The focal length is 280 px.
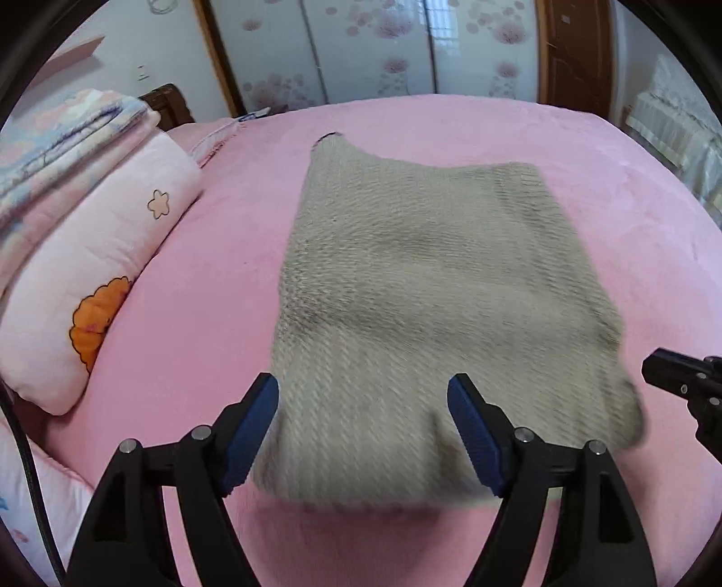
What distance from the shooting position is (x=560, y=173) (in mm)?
419

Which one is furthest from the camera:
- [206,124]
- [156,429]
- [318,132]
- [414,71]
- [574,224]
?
[414,71]

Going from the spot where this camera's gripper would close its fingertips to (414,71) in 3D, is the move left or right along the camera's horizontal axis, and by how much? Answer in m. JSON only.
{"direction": "right", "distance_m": 0.332}

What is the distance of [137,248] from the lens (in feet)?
1.36

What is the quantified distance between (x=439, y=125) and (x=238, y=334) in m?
0.73

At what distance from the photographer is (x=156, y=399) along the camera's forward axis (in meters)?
0.27

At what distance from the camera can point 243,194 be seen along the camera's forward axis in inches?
21.72

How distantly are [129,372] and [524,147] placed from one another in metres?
0.89

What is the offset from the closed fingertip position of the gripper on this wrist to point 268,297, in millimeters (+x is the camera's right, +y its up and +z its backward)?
(-114, 48, -208)

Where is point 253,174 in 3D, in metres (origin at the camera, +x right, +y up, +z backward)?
(-0.269, 0.335, -0.615)

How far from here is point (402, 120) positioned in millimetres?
697

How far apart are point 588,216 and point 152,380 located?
0.70m

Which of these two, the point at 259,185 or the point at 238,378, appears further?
the point at 259,185

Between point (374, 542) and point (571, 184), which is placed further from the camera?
point (571, 184)

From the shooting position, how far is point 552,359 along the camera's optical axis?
0.17 meters

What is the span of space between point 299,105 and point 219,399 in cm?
197.8

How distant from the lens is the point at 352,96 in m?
1.45

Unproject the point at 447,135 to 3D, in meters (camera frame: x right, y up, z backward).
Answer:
(0.221, 0.435, -0.589)

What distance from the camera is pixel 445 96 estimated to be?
859mm

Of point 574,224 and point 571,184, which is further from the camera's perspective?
point 571,184

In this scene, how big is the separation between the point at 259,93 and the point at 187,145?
44.83 inches

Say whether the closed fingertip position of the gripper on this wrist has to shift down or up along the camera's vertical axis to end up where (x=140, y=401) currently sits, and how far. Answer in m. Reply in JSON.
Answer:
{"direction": "down", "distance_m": 0.089}

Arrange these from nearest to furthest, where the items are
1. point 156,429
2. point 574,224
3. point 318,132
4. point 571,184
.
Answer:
point 156,429 < point 574,224 < point 571,184 < point 318,132

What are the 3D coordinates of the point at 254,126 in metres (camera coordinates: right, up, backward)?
(-0.464, 0.798, -0.987)

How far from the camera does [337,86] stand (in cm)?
140.2

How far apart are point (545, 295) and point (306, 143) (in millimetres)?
733

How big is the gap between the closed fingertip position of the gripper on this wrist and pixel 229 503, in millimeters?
200
